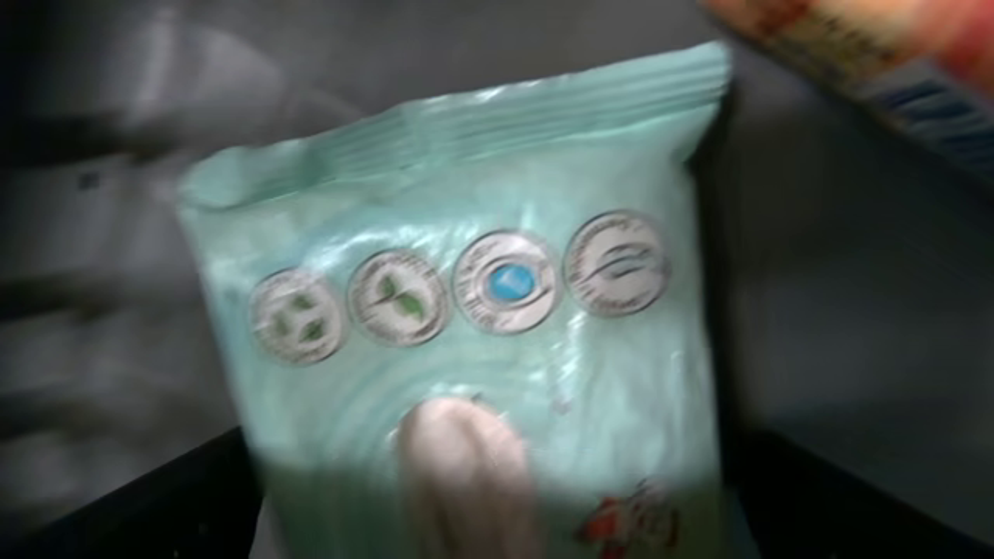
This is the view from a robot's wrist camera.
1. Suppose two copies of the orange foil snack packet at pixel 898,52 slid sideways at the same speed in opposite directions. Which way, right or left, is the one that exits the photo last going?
Left.
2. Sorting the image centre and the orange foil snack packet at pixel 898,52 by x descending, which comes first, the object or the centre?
The object.
